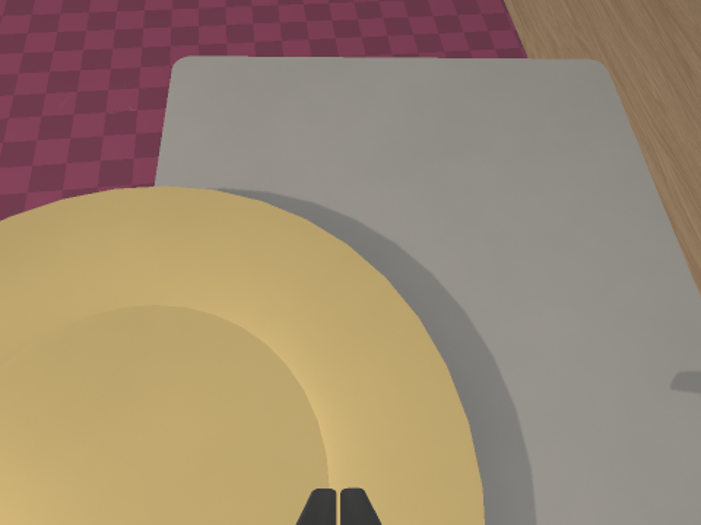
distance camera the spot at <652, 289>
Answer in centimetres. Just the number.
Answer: 23.3
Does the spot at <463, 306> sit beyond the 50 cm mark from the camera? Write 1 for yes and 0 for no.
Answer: 0
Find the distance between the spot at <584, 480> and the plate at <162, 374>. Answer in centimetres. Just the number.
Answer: 17.9
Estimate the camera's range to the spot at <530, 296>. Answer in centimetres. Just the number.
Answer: 22.8
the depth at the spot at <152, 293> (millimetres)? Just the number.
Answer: 211
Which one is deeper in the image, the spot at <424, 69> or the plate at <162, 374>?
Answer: spot at <424, 69>
